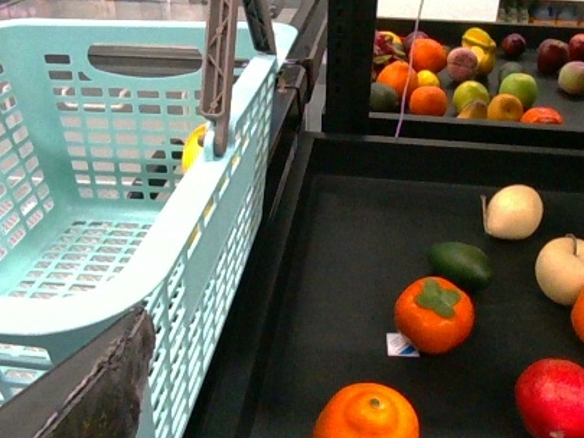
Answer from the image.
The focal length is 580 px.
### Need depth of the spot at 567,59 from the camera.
About 145.8 cm.

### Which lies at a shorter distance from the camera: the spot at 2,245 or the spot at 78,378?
The spot at 78,378.

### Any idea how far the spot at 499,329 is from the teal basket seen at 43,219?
About 50.4 cm.

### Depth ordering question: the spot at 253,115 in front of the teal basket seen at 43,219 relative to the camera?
Yes.

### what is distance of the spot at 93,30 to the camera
About 50.6 cm.

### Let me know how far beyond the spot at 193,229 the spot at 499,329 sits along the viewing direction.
About 41.6 cm.

